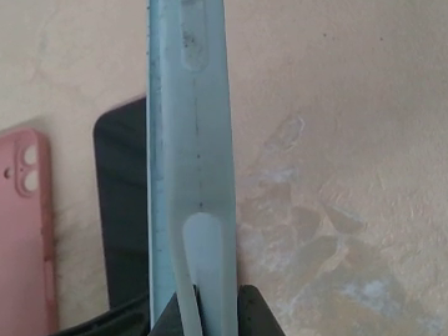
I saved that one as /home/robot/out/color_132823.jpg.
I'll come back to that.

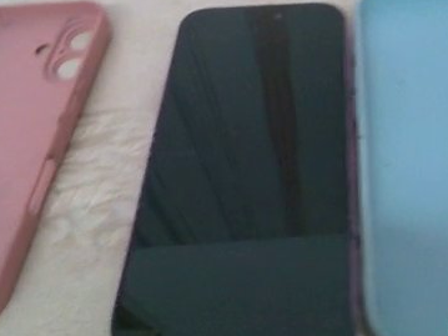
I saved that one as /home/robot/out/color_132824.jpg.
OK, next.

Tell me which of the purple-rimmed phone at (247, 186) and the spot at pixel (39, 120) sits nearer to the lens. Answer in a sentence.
The purple-rimmed phone at (247, 186) is closest.
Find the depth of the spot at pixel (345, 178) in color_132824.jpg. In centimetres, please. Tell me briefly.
Maybe 16.2 cm.
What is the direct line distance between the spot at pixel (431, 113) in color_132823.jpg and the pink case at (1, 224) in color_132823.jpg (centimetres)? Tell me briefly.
Close to 25.8 cm.
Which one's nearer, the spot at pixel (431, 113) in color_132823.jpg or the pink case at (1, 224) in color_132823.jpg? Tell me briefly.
Should be the spot at pixel (431, 113) in color_132823.jpg.
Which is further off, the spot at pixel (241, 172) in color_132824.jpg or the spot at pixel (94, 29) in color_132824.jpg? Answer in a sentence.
The spot at pixel (94, 29) in color_132824.jpg is further.
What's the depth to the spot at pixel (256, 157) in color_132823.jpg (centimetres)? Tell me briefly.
About 26.8 cm.
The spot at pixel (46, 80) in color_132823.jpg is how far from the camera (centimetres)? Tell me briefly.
32.8 cm or so.
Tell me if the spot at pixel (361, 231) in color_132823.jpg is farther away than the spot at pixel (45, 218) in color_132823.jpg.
no
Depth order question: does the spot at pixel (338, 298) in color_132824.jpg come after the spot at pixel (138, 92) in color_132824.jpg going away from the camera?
no
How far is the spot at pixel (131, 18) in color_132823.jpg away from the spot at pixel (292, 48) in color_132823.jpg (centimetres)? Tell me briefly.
Approximately 11.4 cm.
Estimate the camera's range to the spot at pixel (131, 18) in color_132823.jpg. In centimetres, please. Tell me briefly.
Approximately 32.0 cm.
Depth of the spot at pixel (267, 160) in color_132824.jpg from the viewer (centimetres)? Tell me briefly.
About 17.1 cm.
